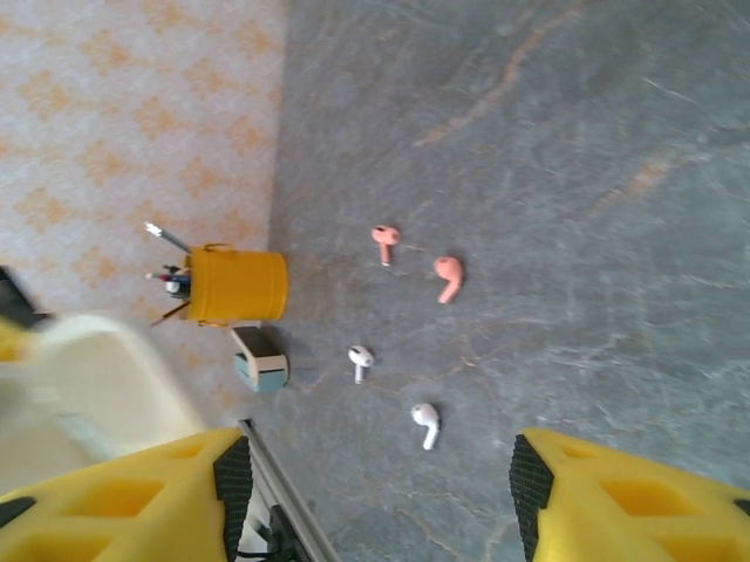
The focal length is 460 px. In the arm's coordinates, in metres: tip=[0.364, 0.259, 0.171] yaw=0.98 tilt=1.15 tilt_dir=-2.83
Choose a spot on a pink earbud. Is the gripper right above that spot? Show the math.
Pink earbud: at (449, 268)
Where the gripper would land: (737, 401)
Gap right in the picture ≈ -0.147 m
Gap up in the picture ≈ 0.070 m
Picture right, in the arm's axes = (cos(yaw), sin(yaw)) = (cos(0.98), sin(0.98)) = (0.557, 0.830)
Picture up, in the arm's axes = (-sin(yaw), cos(yaw)) = (-0.830, 0.557)
Move = gap right × picture right + gap up × picture up = -0.147 × (0.557, 0.830) + 0.070 × (-0.830, 0.557) = (-0.140, -0.083) m
Goal = tip + move = (0.364, 0.259) + (-0.140, -0.083) = (0.224, 0.176) m
Distance to move = √((-0.140)² + (-0.083)²) = 0.163 m
Lined up (within 0.02 m)? 0.163 ≥ 0.02, so no
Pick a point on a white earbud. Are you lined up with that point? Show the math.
White earbud: at (425, 416)
Where the gripper would land: (737, 401)
Gap right in the picture ≈ -0.180 m
Gap up in the picture ≈ -0.027 m
Picture right, in the arm's axes = (cos(yaw), sin(yaw)) = (cos(0.98), sin(0.98)) = (0.557, 0.830)
Picture up, in the arm's axes = (-sin(yaw), cos(yaw)) = (-0.830, 0.557)
Move = gap right × picture right + gap up × picture up = -0.180 × (0.557, 0.830) + (-0.027) × (-0.830, 0.557) = (-0.078, -0.164) m
Goal = tip + move = (0.364, 0.259) + (-0.078, -0.164) = (0.286, 0.095) m
Distance to move = √((-0.078)² + (-0.164)²) = 0.182 m
Lined up (within 0.02 m)? 0.182 ≥ 0.02, so no
